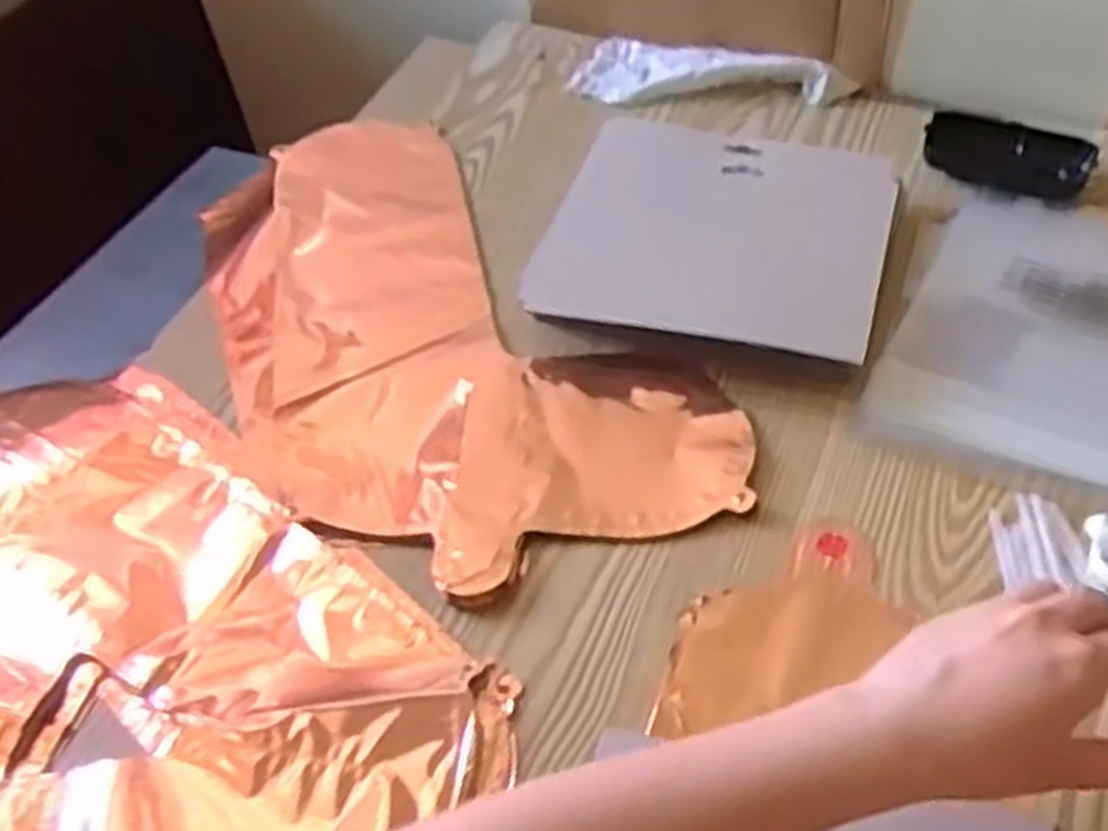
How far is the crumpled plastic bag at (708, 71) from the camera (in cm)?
79.2
